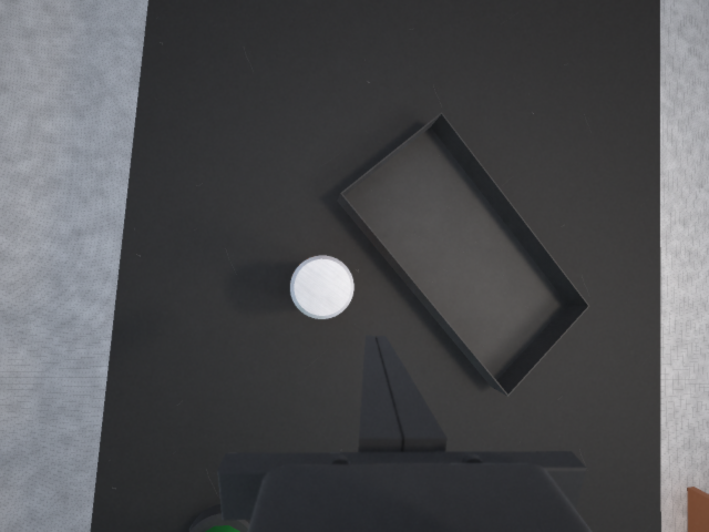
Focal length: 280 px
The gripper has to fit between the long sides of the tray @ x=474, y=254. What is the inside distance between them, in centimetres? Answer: 19.4
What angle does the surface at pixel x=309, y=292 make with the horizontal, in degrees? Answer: 0
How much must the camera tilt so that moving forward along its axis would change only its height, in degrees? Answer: 11
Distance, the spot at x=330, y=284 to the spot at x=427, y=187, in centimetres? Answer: 25.1
